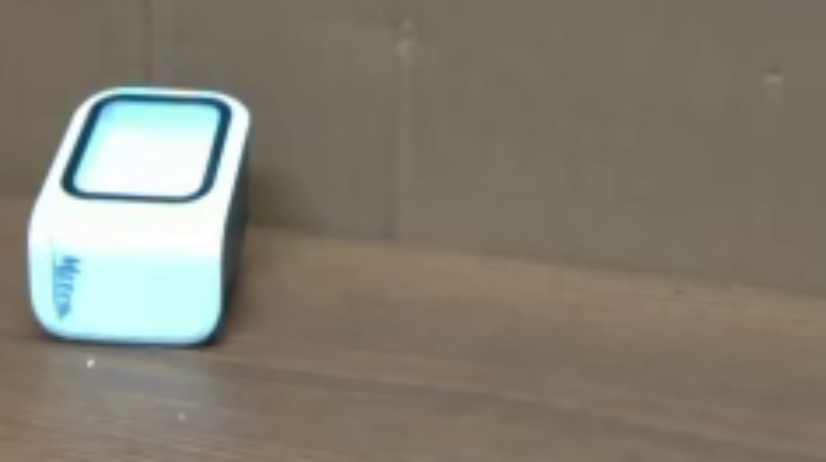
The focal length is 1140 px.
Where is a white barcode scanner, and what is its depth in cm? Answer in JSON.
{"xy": [138, 208], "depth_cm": 52.4}
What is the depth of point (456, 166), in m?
0.64
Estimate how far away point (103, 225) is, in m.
0.52
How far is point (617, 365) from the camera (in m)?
0.54
